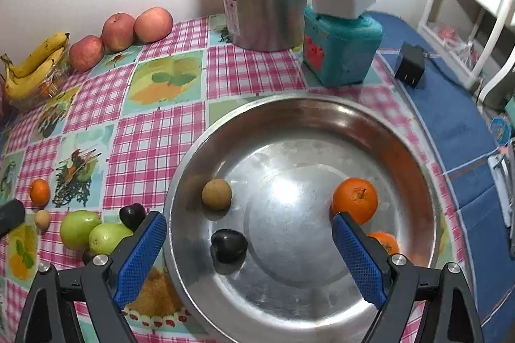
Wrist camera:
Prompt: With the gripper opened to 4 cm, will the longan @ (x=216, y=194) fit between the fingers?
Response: Yes

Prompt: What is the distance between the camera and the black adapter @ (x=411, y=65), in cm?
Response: 22.7

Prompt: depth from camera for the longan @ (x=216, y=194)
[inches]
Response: 7.0

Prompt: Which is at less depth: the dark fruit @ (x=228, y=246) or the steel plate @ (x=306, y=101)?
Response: dark fruit

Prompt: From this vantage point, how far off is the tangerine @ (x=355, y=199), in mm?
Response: 152

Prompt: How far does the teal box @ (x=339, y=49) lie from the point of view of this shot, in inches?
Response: 7.9

